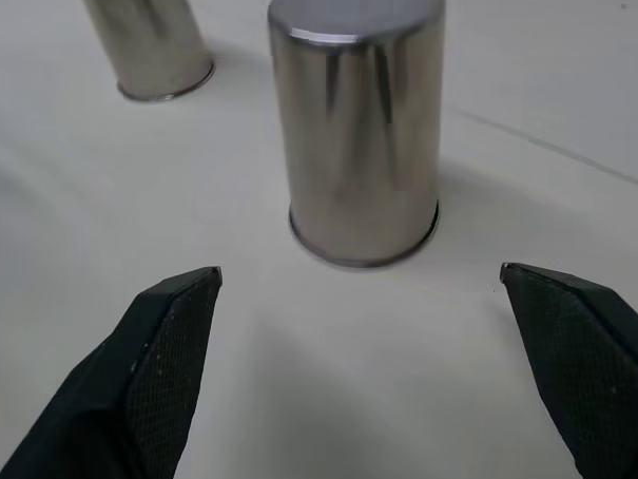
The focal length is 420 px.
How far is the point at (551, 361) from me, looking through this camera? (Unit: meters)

It's 0.081 m away.

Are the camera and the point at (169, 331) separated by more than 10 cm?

No.

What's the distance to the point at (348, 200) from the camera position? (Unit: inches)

Somewhere near 5.7 in.

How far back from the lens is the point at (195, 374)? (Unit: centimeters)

I'd estimate 8.2 cm.

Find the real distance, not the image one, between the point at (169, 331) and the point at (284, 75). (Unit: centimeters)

approx 8.6 cm

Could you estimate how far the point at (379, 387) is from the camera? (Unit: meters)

Estimated at 0.120 m.

